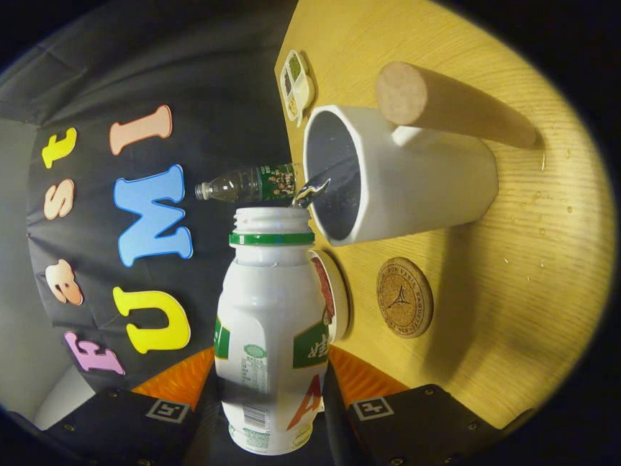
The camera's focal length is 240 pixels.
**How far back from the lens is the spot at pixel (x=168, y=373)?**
~0.079 meters

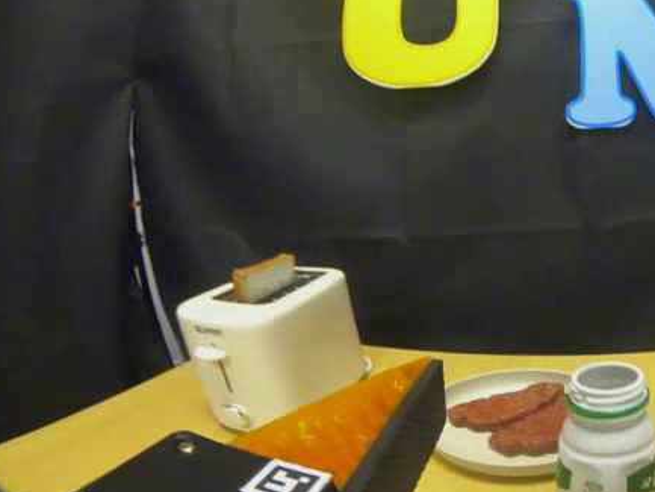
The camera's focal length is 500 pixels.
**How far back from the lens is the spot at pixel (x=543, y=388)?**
~0.498 meters

